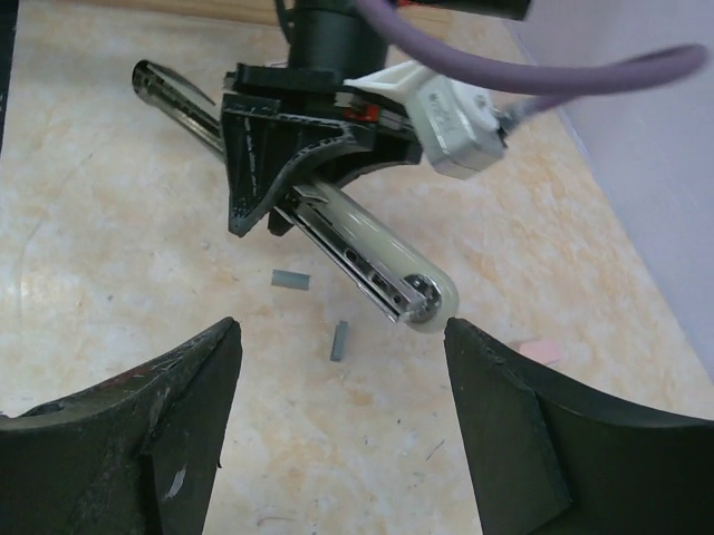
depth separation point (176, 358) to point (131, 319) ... 25 cm
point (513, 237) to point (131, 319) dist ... 41 cm
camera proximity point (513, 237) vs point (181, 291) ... point (181, 291)
